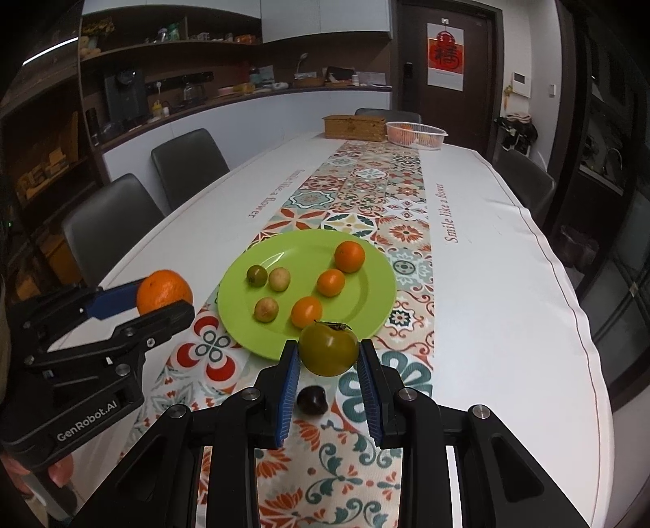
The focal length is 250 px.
<question>Any idea how wide the green tomato-like fruit at 329,349 is (inches)?</question>
<answer>Close to 1.1 inches.</answer>
<question>Need depth of the plate at 366,293 from the camera. [inches]</question>
<answer>The camera is 11.7 inches from the plate at 366,293.</answer>
<question>What's the camera's distance to the green tomato-like fruit at 329,349 (inches)?</question>
<answer>The camera is 4.2 inches from the green tomato-like fruit at 329,349.</answer>
